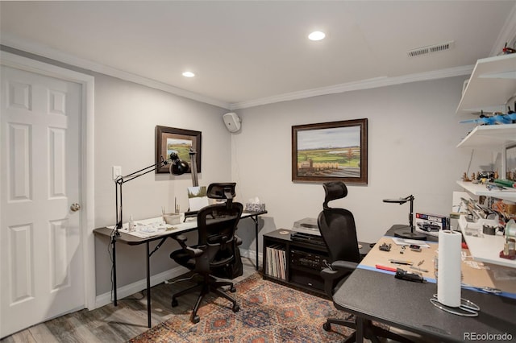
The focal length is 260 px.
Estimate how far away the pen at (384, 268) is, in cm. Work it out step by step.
Opposite edges: (375, 266), (396, 270)
True span across the view: about 13.2 cm
Apparent span = sqrt((396 - 375)^2 + (270 - 266)^2) = 21 px
Distance from the camera = focal length * true span / apparent span = 260 * 13.2 / 21 = 163.4 cm
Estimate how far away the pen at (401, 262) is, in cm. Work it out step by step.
Opposite edges: (389, 261), (413, 264)
True span across the view: about 15.5 cm
Apparent span = sqrt((413 - 389)^2 + (264 - 261)^2) = 24 px
Distance from the camera = focal length * true span / apparent span = 260 * 15.5 / 24 = 167.9 cm
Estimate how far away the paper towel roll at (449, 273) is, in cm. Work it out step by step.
Opposite edges: (449, 230), (449, 307)
True span across the view: about 33.1 cm
Apparent span = 307 - 230 = 77 px
Distance from the camera = focal length * true span / apparent span = 260 * 33.1 / 77 = 111.8 cm
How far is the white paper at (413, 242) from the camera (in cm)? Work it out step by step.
Opposite edges: (393, 240), (429, 245)
True span across the view: about 30.0 cm
Apparent span = sqrt((429 - 393)^2 + (245 - 240)^2) = 36 px
Distance from the camera = focal length * true span / apparent span = 260 * 30.0 / 36 = 216.7 cm
